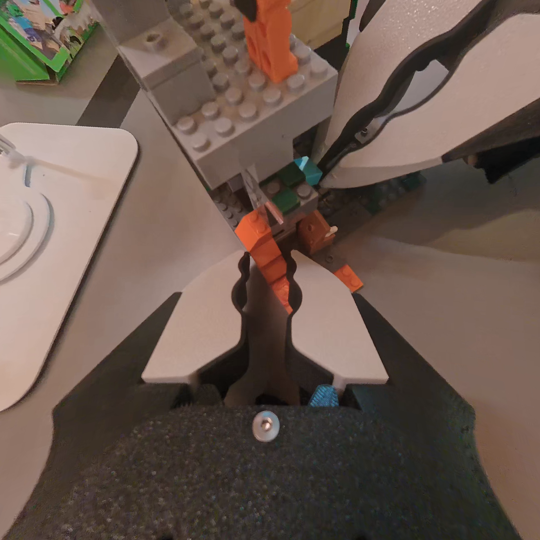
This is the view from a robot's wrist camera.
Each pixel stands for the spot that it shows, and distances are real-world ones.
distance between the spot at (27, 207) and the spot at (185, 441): 233 mm
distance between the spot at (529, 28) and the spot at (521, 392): 153 mm
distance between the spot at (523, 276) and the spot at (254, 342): 163 mm
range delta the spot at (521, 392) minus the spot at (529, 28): 49 mm
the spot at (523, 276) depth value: 133 mm
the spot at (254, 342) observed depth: 139 mm
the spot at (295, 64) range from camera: 64 mm
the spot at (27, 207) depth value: 177 mm
